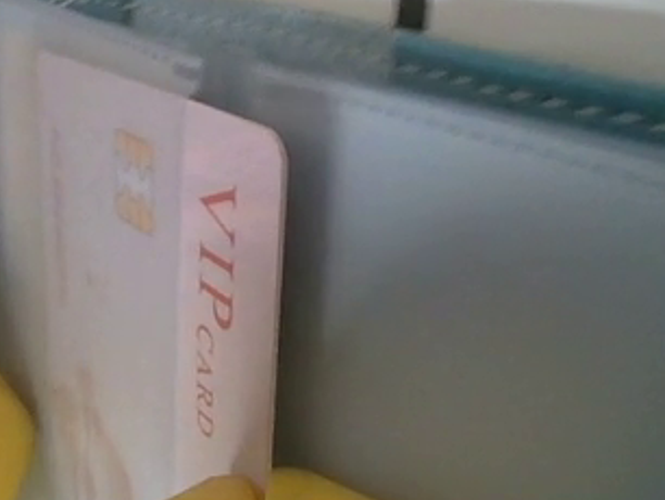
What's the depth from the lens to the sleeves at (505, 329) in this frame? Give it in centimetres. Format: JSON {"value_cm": 7.3}
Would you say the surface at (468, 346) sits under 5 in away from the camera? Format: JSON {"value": true}
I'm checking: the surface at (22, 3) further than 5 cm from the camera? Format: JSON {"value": true}
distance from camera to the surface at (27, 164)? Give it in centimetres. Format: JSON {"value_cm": 11.5}
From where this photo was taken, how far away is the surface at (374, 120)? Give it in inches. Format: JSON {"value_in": 3.0}
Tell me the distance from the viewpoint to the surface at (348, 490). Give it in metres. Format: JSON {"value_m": 0.094}
